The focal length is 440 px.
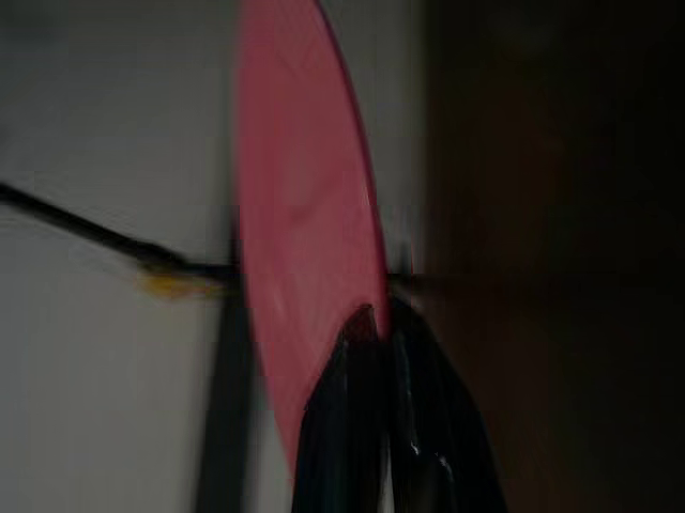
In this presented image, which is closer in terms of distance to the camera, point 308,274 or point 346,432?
point 346,432

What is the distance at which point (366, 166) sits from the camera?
9.2cm

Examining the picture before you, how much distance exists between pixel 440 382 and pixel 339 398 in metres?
0.018

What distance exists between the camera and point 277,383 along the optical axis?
21.8 cm

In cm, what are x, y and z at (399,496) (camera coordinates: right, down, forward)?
(0.8, 3.8, 6.8)

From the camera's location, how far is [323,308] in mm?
164

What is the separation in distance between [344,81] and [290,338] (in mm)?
131

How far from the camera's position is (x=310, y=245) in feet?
0.567

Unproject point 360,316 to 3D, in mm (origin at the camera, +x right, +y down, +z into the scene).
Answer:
(3, 13, 94)

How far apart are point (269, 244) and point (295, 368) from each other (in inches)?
2.48

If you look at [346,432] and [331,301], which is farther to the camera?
[331,301]

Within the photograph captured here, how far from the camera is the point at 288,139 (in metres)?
0.176

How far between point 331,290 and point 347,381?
3.09 inches

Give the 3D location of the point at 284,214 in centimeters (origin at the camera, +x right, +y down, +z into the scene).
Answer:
(-2.8, -1.8, 19.7)

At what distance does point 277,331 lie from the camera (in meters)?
0.216

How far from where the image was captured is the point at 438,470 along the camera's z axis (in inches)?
2.55

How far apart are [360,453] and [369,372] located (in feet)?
0.047

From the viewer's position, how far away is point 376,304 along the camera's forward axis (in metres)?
0.098

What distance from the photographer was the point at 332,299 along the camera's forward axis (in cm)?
15.4

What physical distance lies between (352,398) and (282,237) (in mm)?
136
